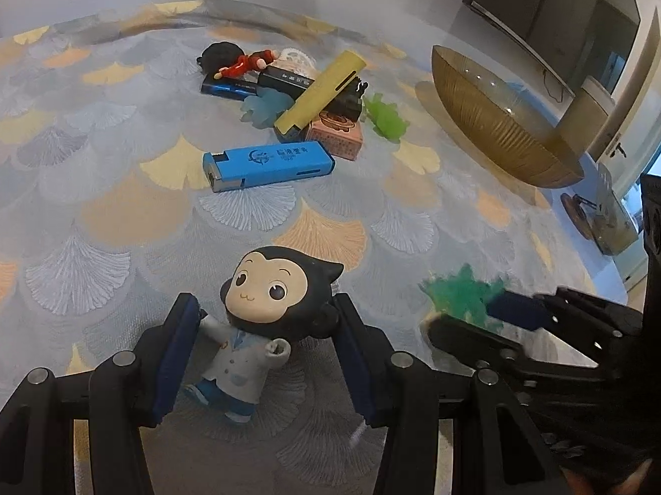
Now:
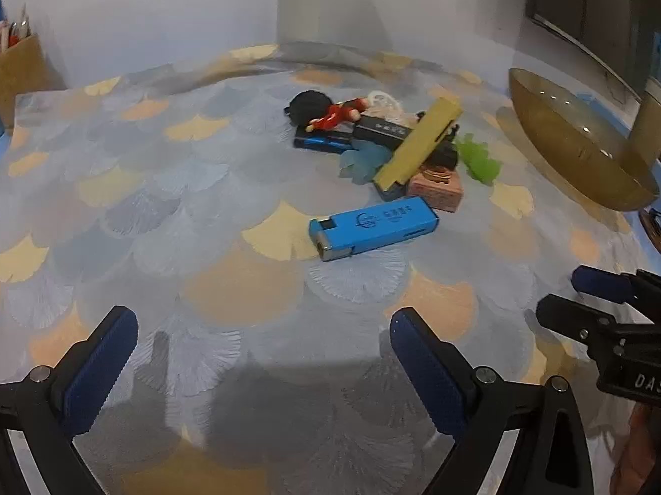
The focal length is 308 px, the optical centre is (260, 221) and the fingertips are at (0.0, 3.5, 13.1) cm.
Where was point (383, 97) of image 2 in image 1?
[296, 55]
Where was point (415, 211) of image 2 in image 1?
[311, 152]
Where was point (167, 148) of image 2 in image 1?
[81, 91]
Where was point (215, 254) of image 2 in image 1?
[113, 183]
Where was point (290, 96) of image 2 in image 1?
[204, 46]
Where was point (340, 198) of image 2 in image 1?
[238, 138]
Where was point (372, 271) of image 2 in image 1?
[262, 203]
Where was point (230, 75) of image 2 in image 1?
[152, 27]
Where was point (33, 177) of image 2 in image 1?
out of view
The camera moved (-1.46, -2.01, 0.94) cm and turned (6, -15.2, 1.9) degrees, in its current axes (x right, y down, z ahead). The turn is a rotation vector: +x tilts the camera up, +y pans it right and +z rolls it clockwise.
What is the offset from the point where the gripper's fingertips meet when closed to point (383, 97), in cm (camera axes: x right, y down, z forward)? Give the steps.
Match in image 1: (296, 55)
Lens distortion: too large to triangulate
Depth by eye ≈ 26.0 cm
Right of the camera ≈ 11.7 cm
Down from the camera ≈ -11.8 cm
From the fingertips = (right, down, depth) - fingertips = (11.7, -11.8, 26.0) - (0.0, 3.5, 13.1) = (11.7, -15.3, 12.9) cm
Between the fingers? no
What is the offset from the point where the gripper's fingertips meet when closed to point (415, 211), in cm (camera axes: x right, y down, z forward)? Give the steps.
Match in image 1: (311, 152)
Lens distortion: noticeable, but triangulation still works here
Without the rotation = (311, 152) rotated by (-6, 15.2, -1.9) degrees = (397, 178)
Parallax in y = 178 - 211 = -33 px
Pixels from centre = 178 - 221 = -43 px
Depth = (focal length * move down - pixels from centre * move ahead) / parallax = (308 * (-2.01) - (-43) * 0.94) / (-33) = (-619.08 - (-40.42)) / (-33) = -578.66 / (-33) = 17.5 cm
Right of the camera ≈ 9.7 cm
Down from the camera ≈ -0.7 cm
From the fingertips = (right, down, depth) - fingertips = (9.7, -0.7, 17.5) - (0.0, 3.5, 13.1) = (9.7, -4.2, 4.4) cm
Between the fingers? no
